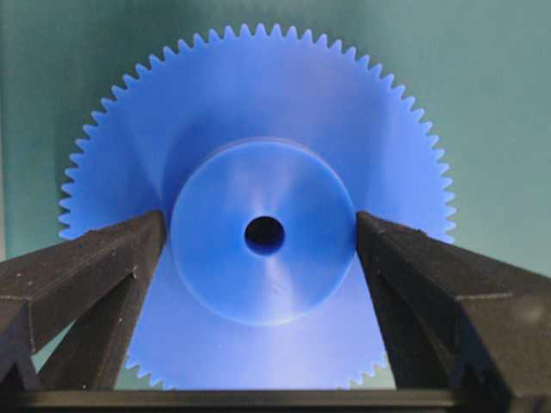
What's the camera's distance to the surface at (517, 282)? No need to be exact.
Around 10 centimeters.
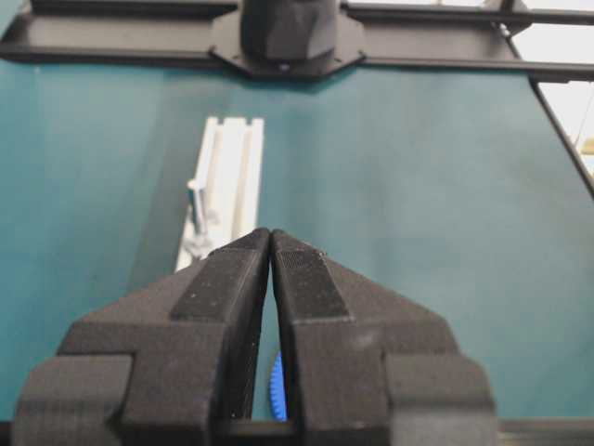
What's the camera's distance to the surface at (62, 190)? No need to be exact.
Around 52 centimeters.
